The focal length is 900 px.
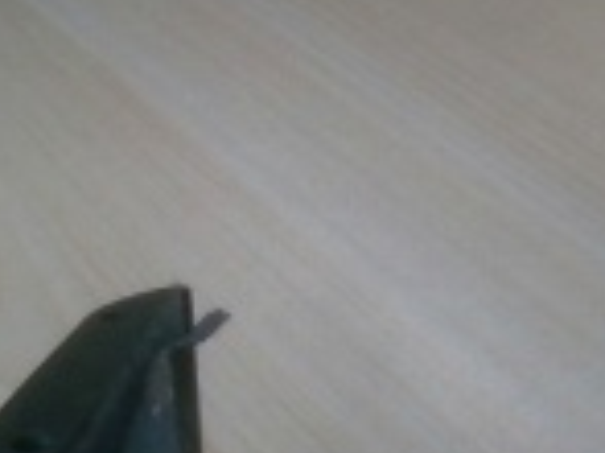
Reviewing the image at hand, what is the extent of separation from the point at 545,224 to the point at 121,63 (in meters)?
0.096

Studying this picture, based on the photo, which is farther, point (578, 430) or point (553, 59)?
point (553, 59)

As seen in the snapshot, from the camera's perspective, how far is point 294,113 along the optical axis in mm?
180

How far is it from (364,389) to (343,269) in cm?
2.3

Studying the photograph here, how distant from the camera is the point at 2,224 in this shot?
6.94 inches

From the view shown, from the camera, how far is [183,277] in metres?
0.162

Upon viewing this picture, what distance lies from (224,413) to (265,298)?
0.072ft

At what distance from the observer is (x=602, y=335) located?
142 millimetres

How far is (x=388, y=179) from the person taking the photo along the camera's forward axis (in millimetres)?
167

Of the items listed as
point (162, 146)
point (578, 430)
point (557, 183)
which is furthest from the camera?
point (162, 146)

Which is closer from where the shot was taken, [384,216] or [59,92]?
[384,216]

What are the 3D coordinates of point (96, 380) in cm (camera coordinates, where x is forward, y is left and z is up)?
(7.8, 1.7, -1.3)

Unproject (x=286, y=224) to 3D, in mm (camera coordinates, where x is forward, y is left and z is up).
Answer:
(165, 3, 0)

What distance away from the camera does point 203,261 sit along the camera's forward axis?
0.164 m

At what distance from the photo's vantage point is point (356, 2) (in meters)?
0.194

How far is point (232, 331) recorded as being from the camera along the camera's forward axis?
0.507 feet

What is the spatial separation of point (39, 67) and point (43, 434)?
0.143 m

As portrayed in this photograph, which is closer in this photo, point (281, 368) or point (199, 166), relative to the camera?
point (281, 368)

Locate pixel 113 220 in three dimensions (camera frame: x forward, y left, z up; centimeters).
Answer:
(17.3, 3.5, 0.1)

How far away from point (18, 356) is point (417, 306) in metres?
0.070

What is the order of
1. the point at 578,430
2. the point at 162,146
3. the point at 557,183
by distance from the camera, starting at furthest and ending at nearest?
the point at 162,146
the point at 557,183
the point at 578,430

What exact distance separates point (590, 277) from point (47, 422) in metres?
0.103

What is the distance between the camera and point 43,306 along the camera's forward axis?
0.164 metres
